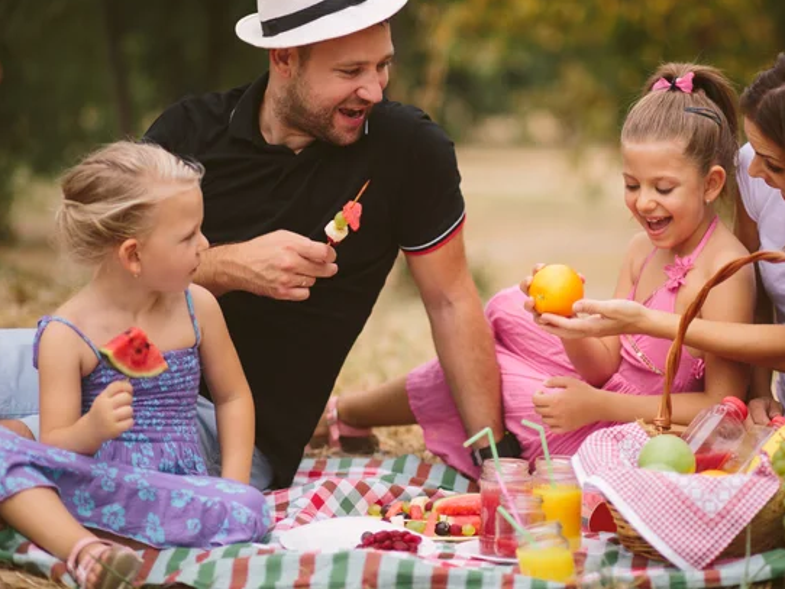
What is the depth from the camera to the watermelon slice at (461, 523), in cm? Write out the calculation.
Edge pixels: (446, 521), (481, 521)
Real size parallel to the image plane ≈ 11.3 cm
Size in pixels = 481 - 446 = 35 px
Focal length ≈ 1300 px
Distance from the camera = focal length * real size / size in pixels = 1300 * 11.3 / 35 = 419.7 cm
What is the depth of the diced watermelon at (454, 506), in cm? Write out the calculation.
Edge pixels: (433, 505), (481, 504)
Real size parallel to the image plane ≈ 16.1 cm
Size in pixels = sqrt((481 - 433)^2 + (505 - 504)^2) = 48 px
Distance from the camera = focal length * real size / size in pixels = 1300 * 16.1 / 48 = 436.0 cm
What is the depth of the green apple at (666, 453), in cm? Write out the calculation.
Edge pixels: (638, 455), (695, 462)
Real size parallel to the image plane ≈ 16.4 cm
Size in pixels = sqrt((695 - 638)^2 + (462 - 455)^2) = 57 px
Distance from the camera = focal length * real size / size in pixels = 1300 * 16.4 / 57 = 374.0 cm
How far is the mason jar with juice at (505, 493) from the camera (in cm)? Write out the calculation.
Edge pixels: (505, 458), (506, 557)
Real size parallel to the image plane ≈ 29.6 cm
Size in pixels = sqrt((506 - 505)^2 + (557 - 458)^2) = 99 px
Distance from the camera = focal length * real size / size in pixels = 1300 * 29.6 / 99 = 388.7 cm
